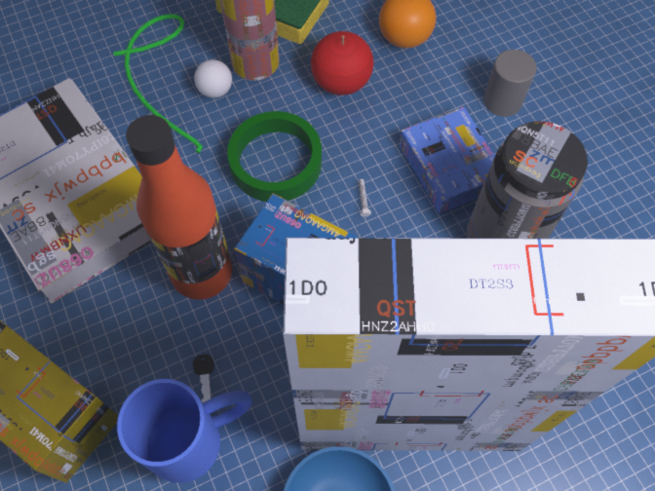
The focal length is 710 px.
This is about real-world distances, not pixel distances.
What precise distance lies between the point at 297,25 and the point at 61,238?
0.339 metres

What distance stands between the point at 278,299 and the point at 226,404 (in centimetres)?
13.9

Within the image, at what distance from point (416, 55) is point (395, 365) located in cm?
50.9

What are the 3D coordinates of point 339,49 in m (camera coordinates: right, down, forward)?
(0.012, -0.200, 0.729)

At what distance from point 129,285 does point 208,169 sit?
146 millimetres

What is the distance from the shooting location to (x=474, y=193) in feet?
2.323

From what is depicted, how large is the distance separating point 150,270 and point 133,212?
0.190 feet

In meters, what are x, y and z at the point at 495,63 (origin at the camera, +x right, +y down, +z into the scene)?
(0.170, -0.183, 0.723)

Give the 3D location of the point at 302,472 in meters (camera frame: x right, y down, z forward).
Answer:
(-0.020, 0.187, 0.588)

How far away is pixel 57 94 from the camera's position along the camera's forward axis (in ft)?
2.415

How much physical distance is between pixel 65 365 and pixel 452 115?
17.64 inches

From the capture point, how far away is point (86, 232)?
667mm

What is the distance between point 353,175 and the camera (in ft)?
2.411

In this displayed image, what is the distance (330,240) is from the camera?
0.355m

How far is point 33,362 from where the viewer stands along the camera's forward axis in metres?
0.570

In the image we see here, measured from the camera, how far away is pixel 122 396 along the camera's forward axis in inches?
24.99

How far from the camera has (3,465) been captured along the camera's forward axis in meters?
0.608

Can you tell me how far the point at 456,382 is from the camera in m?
0.412
